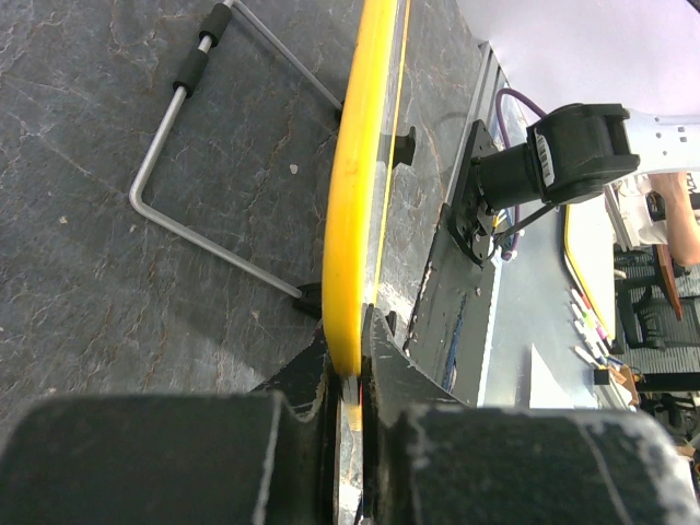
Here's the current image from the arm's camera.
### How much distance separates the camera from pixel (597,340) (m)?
Depth: 0.776 metres.

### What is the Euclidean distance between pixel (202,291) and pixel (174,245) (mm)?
The distance is about 25 millimetres.

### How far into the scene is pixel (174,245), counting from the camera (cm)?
It's about 19.9 centimetres away.

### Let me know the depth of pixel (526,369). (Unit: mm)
I'd estimate 508 millimetres.

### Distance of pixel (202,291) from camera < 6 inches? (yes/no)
no

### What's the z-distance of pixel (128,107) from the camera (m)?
Close to 0.194 metres.

